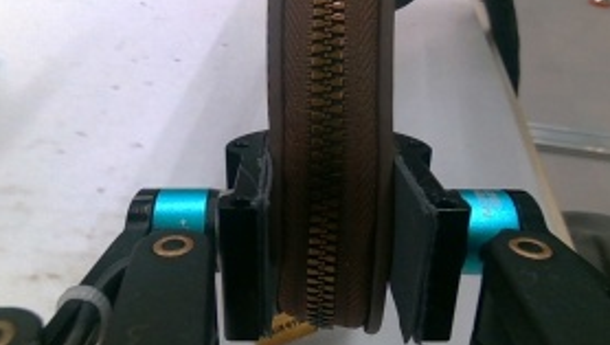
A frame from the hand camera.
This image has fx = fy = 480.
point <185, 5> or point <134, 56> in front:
point <134, 56>
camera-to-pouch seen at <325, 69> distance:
4 inches
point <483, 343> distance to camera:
3 inches
